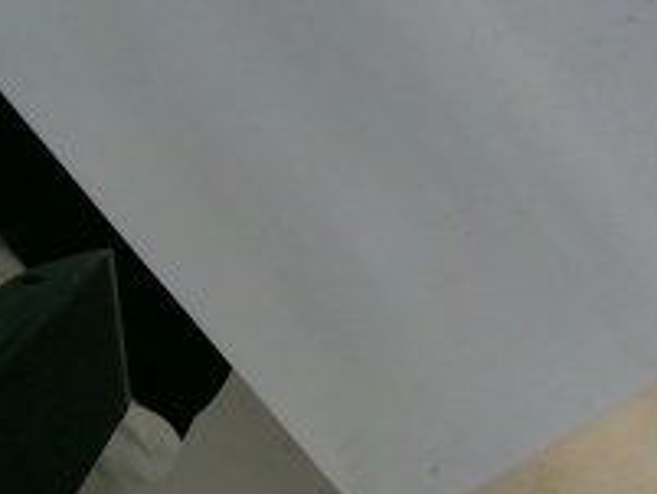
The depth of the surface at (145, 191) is 35.6 cm.
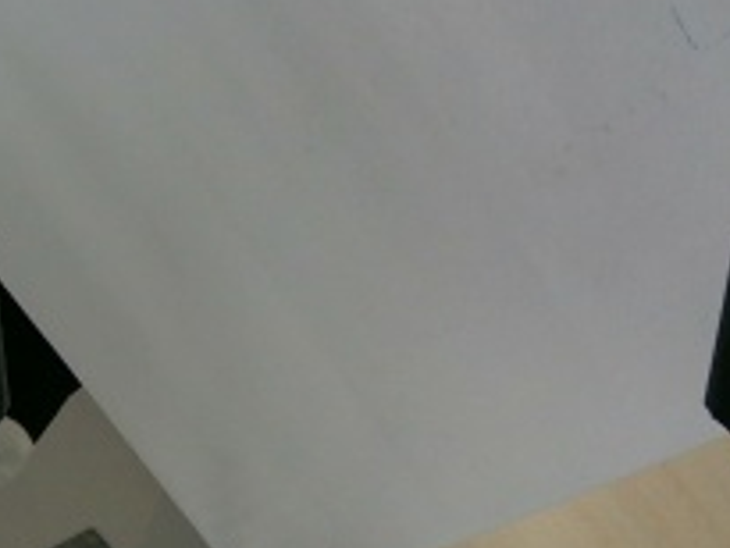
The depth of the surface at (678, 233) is 29.5 cm.
